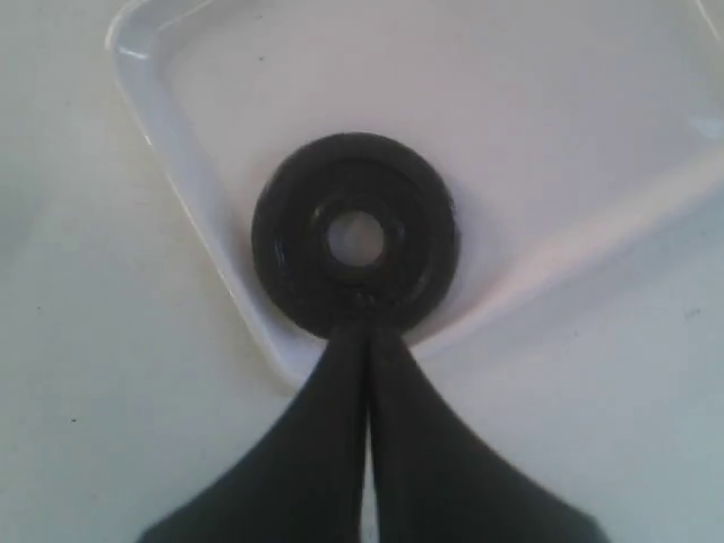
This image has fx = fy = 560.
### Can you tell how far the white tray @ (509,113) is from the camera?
I'd estimate 28.2 cm.

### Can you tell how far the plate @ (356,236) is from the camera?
I'd estimate 26.4 cm.

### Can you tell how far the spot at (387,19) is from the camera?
I'd estimate 28.2 cm.

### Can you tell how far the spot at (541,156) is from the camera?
I'd estimate 28.1 cm.

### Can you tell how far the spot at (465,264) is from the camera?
I'd estimate 27.7 cm.

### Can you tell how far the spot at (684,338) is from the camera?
I'd estimate 27.9 cm.

